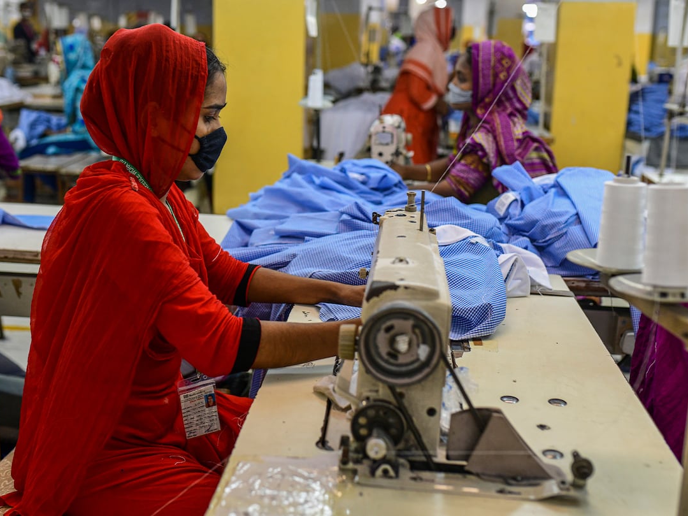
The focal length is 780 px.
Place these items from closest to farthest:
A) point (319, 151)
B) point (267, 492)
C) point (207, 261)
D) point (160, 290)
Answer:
point (267, 492) → point (160, 290) → point (207, 261) → point (319, 151)

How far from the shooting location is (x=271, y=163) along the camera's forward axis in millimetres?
5246

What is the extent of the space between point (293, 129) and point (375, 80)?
39.5 inches

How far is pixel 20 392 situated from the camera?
3235 mm

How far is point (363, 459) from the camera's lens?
1.15 meters

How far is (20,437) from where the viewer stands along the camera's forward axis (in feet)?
4.85

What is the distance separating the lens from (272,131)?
5184 millimetres

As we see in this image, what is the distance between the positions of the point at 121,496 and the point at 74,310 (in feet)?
1.14

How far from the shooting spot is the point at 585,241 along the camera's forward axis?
2318mm

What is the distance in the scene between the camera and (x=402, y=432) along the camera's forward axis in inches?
45.5

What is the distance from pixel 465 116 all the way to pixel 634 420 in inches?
116

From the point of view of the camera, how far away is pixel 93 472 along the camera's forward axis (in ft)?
4.67

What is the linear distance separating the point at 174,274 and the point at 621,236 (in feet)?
2.38

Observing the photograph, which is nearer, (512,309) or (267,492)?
(267,492)

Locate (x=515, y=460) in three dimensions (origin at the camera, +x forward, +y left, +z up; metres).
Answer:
(1.13, -0.24, -0.29)

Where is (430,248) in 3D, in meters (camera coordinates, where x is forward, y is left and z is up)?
(1.42, -0.16, 0.02)

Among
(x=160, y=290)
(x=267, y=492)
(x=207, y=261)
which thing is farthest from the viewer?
(x=207, y=261)

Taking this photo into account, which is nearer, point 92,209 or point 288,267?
point 92,209

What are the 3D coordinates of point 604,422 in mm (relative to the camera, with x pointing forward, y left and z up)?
(1318, -430, -272)

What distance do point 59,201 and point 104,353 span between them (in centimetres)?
438

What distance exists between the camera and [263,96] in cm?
512

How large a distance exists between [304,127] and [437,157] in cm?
89
